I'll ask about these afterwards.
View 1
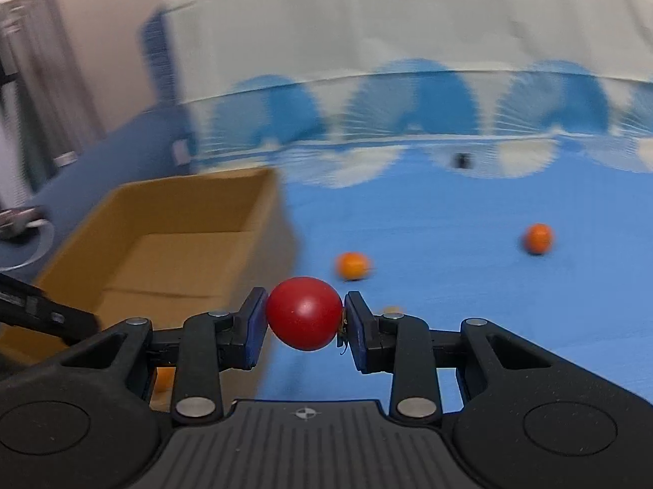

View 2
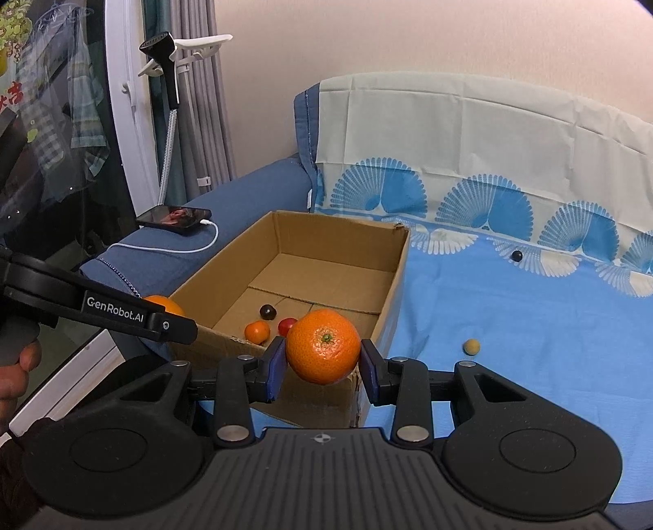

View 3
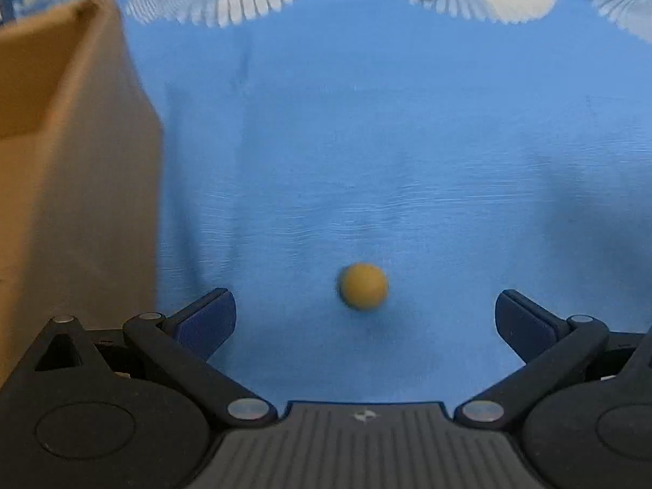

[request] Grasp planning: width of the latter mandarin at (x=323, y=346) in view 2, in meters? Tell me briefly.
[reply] For the latter mandarin at (x=323, y=346) in view 2, the width is 0.034 m.
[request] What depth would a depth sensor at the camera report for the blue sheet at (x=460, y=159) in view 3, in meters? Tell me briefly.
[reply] From the lens, the blue sheet at (x=460, y=159) in view 3 is about 0.291 m away.
